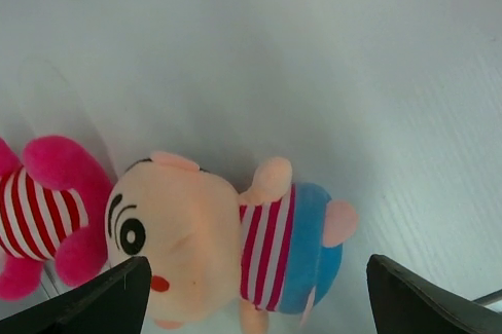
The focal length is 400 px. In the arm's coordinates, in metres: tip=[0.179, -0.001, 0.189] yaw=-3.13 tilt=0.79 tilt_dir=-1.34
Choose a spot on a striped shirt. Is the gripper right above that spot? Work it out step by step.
Striped shirt: at (33, 218)
Going straight down, the gripper lands at: (295, 227)
Offset right in the picture ~ -0.195 m
Offset up in the picture ~ 0.002 m
Picture right, in the arm's axes = (cos(yaw), sin(yaw)) = (cos(-3.13), sin(-3.13)) = (-1.000, -0.012)
Picture up, in the arm's axes = (-sin(yaw), cos(yaw)) = (0.012, -1.000)
Move = offset right * picture right + offset up * picture up = -0.195 * (-1.000, -0.012) + 0.002 * (0.012, -1.000) = (0.195, 0.000) m
Goal = tip + move = (0.179, -0.001) + (0.195, 0.000) = (0.374, -0.001) m
Length of the move = sqrt(0.195**2 + 0.000**2) = 0.195 m
Lined up (within 0.02 m)? 0.195 >= 0.02, so no
